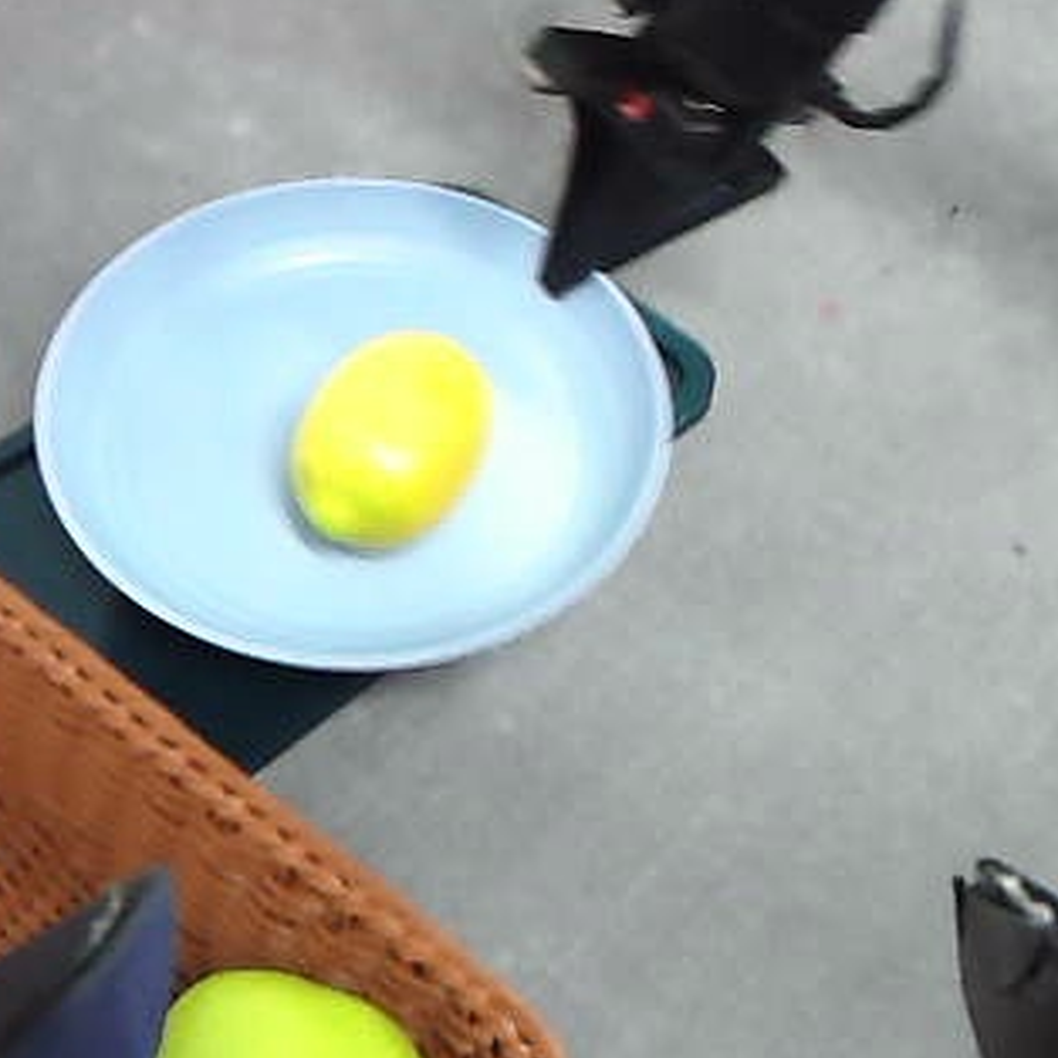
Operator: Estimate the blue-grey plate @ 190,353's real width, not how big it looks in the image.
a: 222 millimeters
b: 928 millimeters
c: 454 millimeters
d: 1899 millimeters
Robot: a
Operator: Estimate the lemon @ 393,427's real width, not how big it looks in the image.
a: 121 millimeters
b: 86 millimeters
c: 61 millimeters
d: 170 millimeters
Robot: c
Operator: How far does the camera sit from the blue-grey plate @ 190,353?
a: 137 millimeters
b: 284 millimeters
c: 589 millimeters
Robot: c
